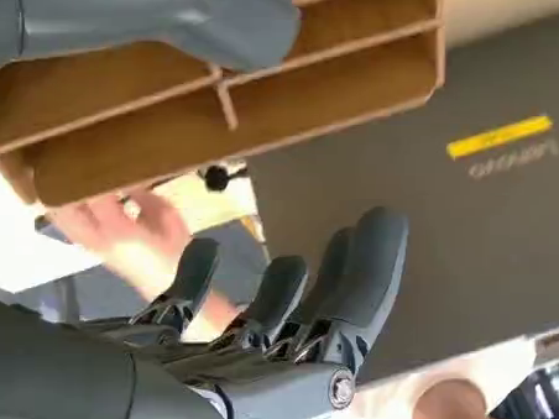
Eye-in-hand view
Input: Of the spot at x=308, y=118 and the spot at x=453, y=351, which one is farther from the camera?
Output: The spot at x=453, y=351.
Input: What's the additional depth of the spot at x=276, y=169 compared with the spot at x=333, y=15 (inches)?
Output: 6.4 inches.
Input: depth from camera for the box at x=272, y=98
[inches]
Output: 9.8 inches.
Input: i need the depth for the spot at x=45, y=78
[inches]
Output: 9.3 inches.
